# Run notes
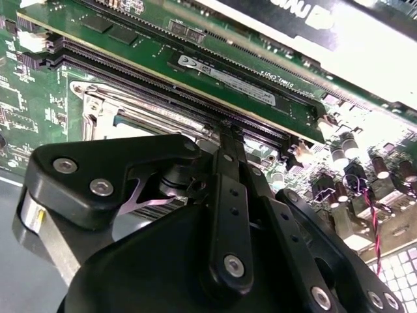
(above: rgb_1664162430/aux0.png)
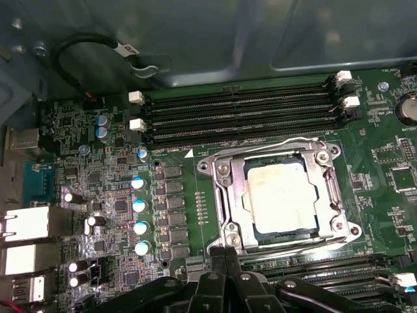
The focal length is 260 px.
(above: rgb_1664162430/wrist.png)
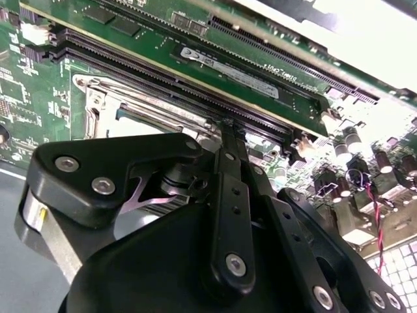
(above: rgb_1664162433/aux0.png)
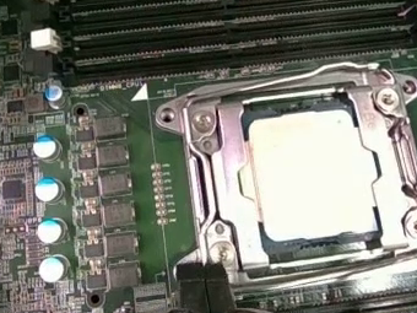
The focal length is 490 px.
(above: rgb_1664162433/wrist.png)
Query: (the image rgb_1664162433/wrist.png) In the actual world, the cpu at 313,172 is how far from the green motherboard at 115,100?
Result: approx. 3.0 in
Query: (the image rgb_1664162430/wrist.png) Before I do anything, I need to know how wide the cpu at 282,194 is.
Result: approx. 1.8 in
